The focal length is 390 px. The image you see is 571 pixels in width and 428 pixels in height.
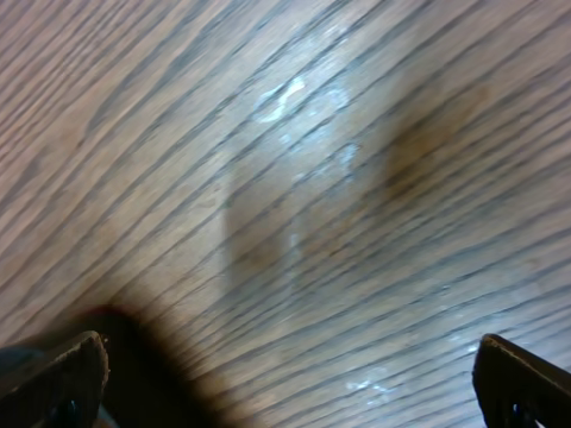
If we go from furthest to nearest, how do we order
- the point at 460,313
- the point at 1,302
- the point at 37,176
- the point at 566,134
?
the point at 1,302 → the point at 37,176 → the point at 460,313 → the point at 566,134

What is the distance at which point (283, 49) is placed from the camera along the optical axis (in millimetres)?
136

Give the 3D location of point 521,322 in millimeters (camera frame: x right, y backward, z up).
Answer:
(88, -143, -41)

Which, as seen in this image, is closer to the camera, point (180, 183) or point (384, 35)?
point (384, 35)

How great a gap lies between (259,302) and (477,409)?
98 mm

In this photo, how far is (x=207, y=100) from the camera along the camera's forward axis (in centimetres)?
14.6

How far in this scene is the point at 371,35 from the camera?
129 mm

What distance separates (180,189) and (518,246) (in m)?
0.129

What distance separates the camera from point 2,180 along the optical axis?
0.567ft

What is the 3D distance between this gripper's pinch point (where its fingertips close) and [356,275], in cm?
6.3

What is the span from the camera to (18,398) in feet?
0.218

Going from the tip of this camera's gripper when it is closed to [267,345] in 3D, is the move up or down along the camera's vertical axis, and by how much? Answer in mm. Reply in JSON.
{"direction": "down", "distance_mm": 22}

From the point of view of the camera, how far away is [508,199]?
13.3 centimetres

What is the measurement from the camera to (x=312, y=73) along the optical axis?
13.6 cm

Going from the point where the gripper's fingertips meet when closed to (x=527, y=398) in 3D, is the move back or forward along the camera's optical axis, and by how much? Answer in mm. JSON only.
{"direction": "back", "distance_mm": 20}

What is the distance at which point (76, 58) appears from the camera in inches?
5.97

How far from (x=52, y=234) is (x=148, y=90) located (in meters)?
0.082

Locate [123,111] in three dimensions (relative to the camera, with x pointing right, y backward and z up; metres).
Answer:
(-0.064, -0.153, 0.041)

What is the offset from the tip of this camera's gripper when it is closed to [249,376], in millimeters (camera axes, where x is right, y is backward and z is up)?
(-17, -78, -38)

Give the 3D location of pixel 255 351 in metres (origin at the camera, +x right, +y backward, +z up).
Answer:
(-0.013, -0.169, -0.060)

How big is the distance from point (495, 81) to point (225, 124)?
0.310 ft

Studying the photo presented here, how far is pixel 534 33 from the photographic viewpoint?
0.120m

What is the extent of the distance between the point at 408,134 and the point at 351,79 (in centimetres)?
2.8

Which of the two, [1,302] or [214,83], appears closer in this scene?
[214,83]

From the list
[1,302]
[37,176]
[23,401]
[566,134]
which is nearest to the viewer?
[23,401]

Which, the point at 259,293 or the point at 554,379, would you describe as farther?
the point at 259,293

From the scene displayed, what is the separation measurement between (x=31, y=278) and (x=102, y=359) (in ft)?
0.377
